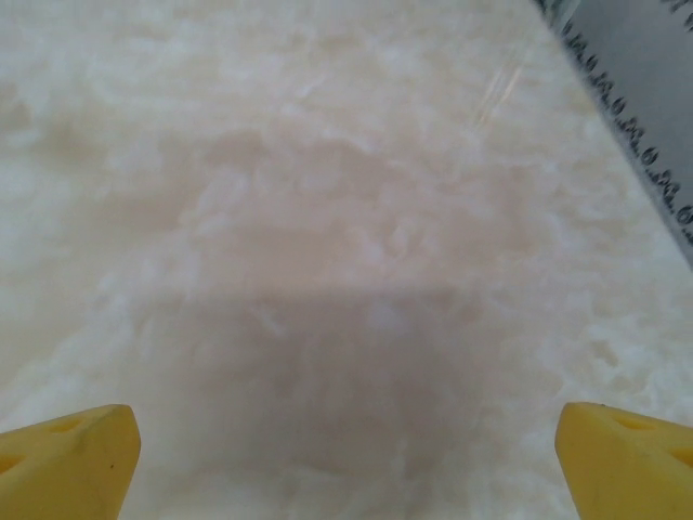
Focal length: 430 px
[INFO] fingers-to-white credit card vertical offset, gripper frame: up by 8 centimeters
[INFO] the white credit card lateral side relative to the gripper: right
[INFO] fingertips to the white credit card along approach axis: 33 centimeters
